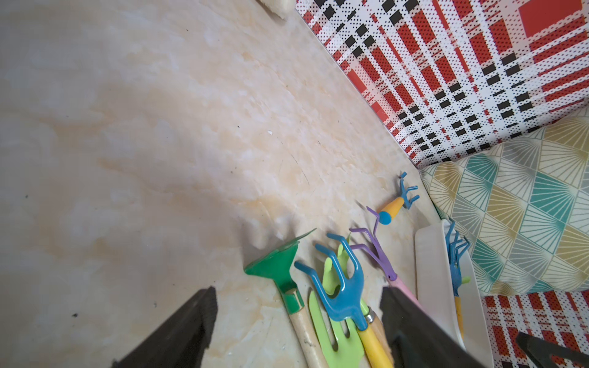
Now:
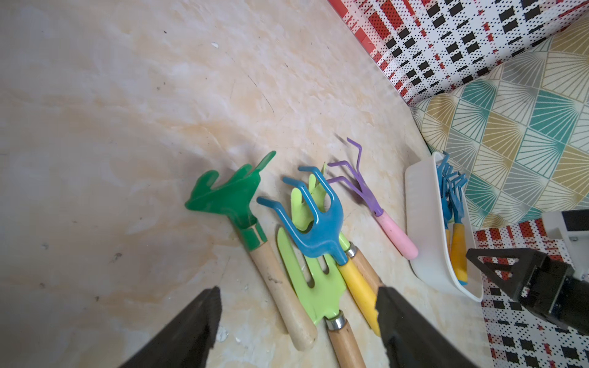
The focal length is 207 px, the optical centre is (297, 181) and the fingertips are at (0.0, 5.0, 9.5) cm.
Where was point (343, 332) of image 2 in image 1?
out of view
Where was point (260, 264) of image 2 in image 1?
[298, 327]
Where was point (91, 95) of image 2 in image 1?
[190, 182]
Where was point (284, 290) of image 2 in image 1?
[317, 353]
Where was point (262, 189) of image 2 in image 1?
[298, 254]
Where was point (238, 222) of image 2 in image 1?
[282, 287]
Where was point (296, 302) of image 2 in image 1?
[324, 365]
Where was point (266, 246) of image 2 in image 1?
[304, 311]
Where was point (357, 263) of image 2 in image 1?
[374, 329]
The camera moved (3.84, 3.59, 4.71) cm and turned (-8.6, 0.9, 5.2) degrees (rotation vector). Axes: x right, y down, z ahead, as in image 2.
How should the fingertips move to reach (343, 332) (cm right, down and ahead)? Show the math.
In image 1: out of view, so can't triangulate
Depth by eye ≈ 20.2 cm
Right of the camera ≈ 4.5 cm
Down from the camera ≈ 13.8 cm
Offset = (right, down, depth) - fingertips = (4.5, 13.8, 20.2) - (0.0, 5.0, 9.5) = (4.5, 8.8, 10.7) cm
Between the fingers? no
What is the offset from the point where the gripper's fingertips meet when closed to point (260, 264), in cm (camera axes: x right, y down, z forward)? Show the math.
In image 1: (298, 327)
Lens distortion: small
With the camera's turn undone = (298, 327) rotated by (8.6, -0.9, -5.2) degrees = (306, 284)
Shift in x = 306 - 260 = 46 px
Pixels from centre = 306 - 297 = 9 px
Depth = (focal length * move right - pixels from centre * move ahead) / shift = (207 * 3.84 - 9 * 4.71) / 46 = (794.88 - 42.39) / 46 = 752.49 / 46 = 16.4 cm
Right of the camera ≈ -2.9 cm
Down from the camera ≈ 6.2 cm
Offset = (right, down, depth) - fingertips = (-2.9, 6.2, 16.4) - (0.0, 5.0, 9.5) = (-2.9, 1.2, 6.9) cm
Between the fingers? no
